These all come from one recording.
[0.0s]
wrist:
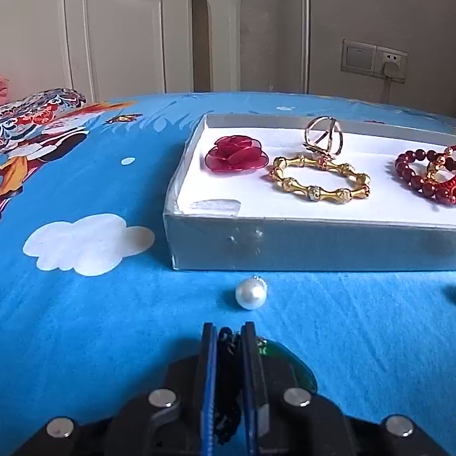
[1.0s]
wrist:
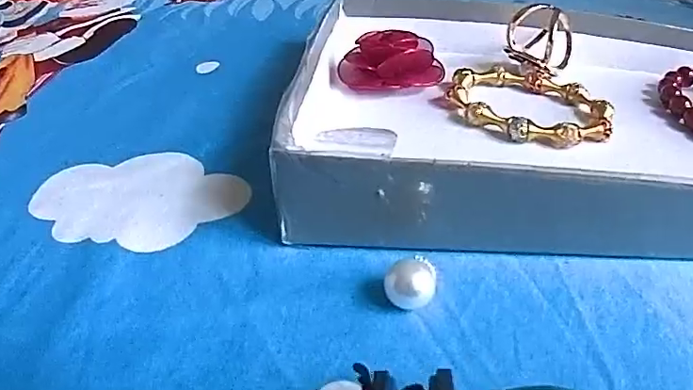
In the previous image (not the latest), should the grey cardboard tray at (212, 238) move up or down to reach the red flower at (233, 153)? up
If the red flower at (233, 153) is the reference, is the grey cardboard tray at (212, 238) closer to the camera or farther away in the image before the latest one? closer
